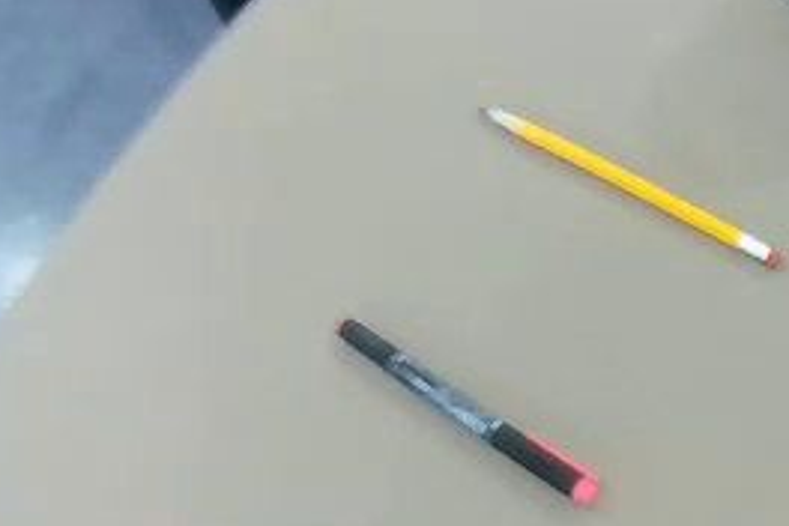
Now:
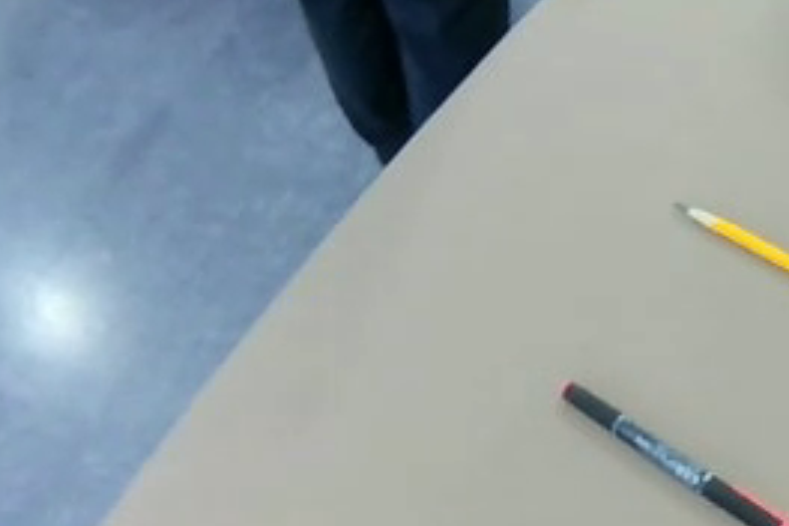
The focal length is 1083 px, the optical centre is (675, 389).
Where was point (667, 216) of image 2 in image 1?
[470, 123]
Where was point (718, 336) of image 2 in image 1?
[520, 257]
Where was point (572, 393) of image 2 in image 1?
[348, 329]
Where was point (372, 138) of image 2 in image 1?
hidden
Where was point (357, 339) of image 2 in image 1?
[134, 281]
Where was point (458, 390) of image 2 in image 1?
[232, 331]
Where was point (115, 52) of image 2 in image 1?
[45, 15]
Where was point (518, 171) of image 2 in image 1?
[313, 86]
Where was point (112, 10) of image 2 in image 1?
out of view
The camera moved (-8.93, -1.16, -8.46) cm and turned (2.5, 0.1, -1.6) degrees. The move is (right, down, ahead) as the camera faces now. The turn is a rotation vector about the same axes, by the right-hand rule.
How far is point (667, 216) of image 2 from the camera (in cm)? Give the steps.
Match in image 1: (470, 123)
Lens distortion: too large to triangulate
Depth: about 58.3 cm
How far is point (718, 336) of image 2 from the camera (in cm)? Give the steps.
Match in image 1: (520, 257)
Lens distortion: small
With the camera's turn undone = (520, 257) rotated by (-2.5, -0.1, 1.6) degrees = (522, 300)
Shift in x = 522 - 718 = -196 px
Pixels from centre = 522 - 675 = -153 px
Depth = (focal length * move right - pixels from centre * move ahead) / shift = (1083 * (-8.93) - (-153) * (-8.46)) / (-196) = (-9671.19 - 1294.38) / (-196) = -10965.57 / (-196) = 55.9 cm
